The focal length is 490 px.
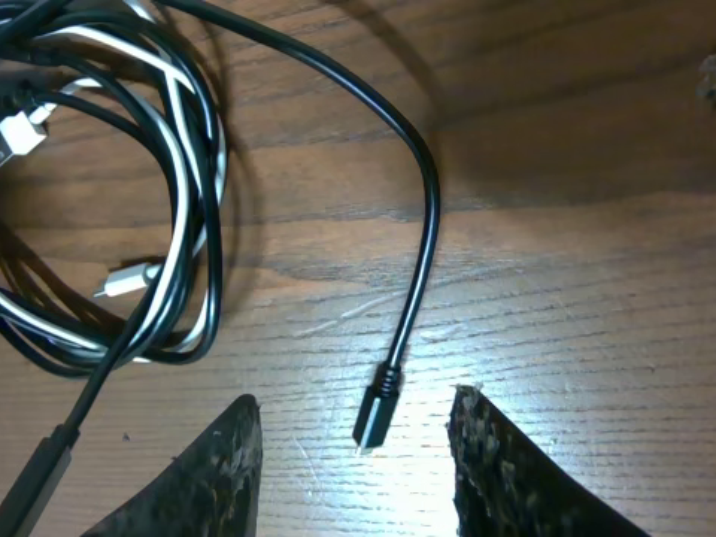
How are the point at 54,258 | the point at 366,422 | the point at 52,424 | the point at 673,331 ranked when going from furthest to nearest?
the point at 52,424 > the point at 54,258 > the point at 366,422 > the point at 673,331

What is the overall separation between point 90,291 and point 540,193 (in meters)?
0.17

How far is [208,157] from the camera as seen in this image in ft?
0.52

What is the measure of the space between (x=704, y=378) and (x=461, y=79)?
0.359 feet

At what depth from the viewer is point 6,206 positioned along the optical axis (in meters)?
0.20

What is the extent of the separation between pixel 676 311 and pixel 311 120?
12.1cm

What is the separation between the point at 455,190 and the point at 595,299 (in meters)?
0.05

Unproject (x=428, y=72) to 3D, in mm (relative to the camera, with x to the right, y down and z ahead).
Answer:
(21, -57, 141)

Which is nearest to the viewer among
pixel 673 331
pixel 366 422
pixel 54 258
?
pixel 673 331

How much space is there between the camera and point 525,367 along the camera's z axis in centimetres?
15.2

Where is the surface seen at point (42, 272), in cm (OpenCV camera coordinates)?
(-13.2, 0.2, 19.7)

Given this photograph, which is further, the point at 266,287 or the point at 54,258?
the point at 54,258

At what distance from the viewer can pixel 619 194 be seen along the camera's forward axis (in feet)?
0.44

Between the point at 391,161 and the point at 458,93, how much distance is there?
0.03m

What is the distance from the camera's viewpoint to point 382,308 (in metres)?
0.16

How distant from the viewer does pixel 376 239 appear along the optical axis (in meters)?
0.16

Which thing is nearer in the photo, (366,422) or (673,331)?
(673,331)

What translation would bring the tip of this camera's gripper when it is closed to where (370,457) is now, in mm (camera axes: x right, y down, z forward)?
(7, 33, 78)

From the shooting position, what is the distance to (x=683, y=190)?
13.1 centimetres

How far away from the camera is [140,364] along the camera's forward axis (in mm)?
193

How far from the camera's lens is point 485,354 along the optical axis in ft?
0.51

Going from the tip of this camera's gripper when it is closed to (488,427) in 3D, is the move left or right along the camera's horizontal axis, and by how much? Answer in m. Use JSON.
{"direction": "right", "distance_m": 0.024}

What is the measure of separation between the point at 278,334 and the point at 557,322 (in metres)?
0.09

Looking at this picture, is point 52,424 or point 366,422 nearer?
point 366,422

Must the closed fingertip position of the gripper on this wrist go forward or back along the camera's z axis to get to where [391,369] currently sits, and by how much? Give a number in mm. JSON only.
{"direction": "forward", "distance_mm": 66}

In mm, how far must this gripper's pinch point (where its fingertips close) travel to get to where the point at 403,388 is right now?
72

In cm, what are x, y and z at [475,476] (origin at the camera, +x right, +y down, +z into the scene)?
(2.1, 3.7, 8.6)
